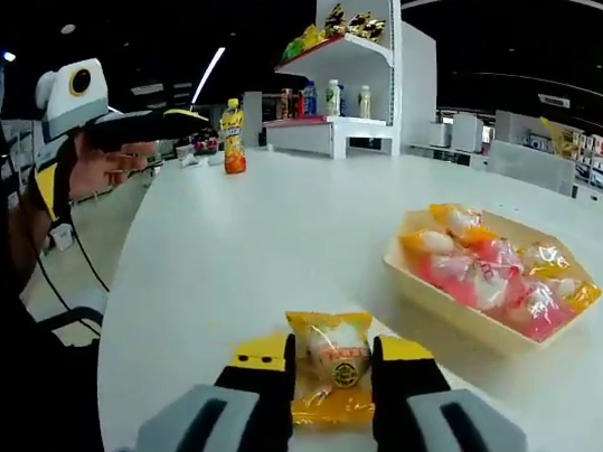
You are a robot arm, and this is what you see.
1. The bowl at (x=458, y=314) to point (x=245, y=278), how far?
The straight-line distance between the bowl at (x=458, y=314) and point (x=245, y=278) is 16.4 centimeters.
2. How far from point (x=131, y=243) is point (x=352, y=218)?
The segment joining point (x=352, y=218) and point (x=131, y=243) has a length of 31.0 centimeters.
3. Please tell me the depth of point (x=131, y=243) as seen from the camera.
Relative to the camera, point (x=131, y=243) sits at a depth of 26.1 centimeters.
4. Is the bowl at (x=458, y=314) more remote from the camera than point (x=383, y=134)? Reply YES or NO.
NO
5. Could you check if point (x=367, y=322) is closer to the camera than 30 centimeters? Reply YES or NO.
YES
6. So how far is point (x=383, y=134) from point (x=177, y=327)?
The distance of point (x=383, y=134) from point (x=177, y=327) is about 105.0 centimeters.
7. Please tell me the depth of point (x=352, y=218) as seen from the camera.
The camera sees point (x=352, y=218) at a depth of 31.1 centimeters.
